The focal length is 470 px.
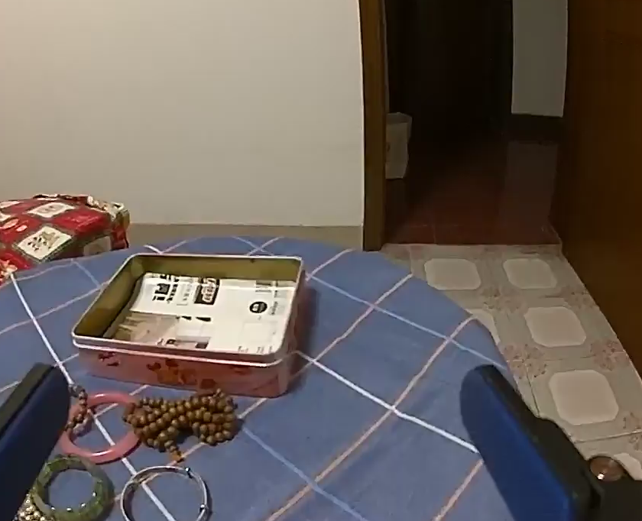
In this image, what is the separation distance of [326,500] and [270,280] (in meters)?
0.26

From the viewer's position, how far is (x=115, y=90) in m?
1.44

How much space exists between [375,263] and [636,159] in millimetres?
1083

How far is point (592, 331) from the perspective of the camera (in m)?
1.25

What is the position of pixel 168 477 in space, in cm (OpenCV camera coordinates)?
(-10.7, 16.2, 30.5)

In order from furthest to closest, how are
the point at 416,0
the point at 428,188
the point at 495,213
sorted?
the point at 416,0 > the point at 428,188 > the point at 495,213

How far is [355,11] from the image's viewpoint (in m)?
1.29

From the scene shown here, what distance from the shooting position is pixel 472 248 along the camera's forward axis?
1.72 metres

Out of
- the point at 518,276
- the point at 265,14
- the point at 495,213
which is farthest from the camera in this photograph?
the point at 495,213

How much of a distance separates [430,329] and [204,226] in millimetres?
1419

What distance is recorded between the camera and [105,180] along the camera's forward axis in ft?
5.34

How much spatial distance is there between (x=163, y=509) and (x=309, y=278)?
29.5cm

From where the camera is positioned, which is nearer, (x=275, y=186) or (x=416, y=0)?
(x=275, y=186)

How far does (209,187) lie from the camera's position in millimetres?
1631

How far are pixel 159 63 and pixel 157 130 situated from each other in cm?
24.1

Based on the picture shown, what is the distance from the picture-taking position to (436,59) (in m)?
2.76

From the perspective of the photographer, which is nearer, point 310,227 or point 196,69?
point 196,69

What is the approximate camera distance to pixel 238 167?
62.44 inches

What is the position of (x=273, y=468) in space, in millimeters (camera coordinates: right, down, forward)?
(-31, 151, 315)

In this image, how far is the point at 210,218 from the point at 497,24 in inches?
90.38

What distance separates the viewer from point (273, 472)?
0.31 meters

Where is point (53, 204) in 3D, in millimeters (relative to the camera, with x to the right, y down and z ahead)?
(-490, -101, 759)

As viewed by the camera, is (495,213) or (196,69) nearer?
(196,69)
